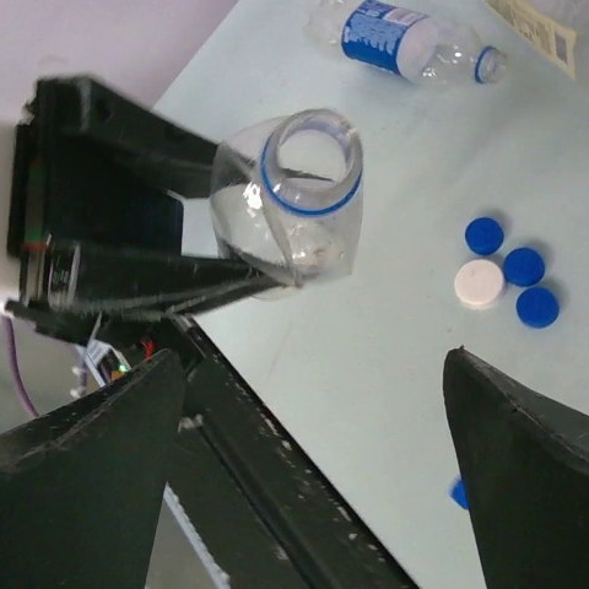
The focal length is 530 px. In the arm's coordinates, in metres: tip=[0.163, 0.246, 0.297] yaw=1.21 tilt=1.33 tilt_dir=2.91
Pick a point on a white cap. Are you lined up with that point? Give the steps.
White cap: at (480, 285)
Spot straight below the gripper: (499, 458)
Gap right in the picture ≈ 0.006 m, ignoring height (the point only appears left of the landing spot because of the viewpoint)
Gap up in the picture ≈ 0.132 m
Picture right, in the arm's axes = (cos(yaw), sin(yaw)) = (cos(1.21), sin(1.21)) = (0.353, 0.936)
Picture up, in the arm's axes = (-sin(yaw), cos(yaw)) = (-0.936, 0.353)
Move = gap right × picture right + gap up × picture up = 0.006 × (0.353, 0.936) + 0.132 × (-0.936, 0.353) = (-0.121, 0.052) m
New position = tip + move = (0.163, 0.246) + (-0.121, 0.052) = (0.042, 0.298) m
Distance to move = √((-0.121)² + 0.052²) = 0.132 m
Lined up (within 0.02 m)? 0.132 ≥ 0.02, so no
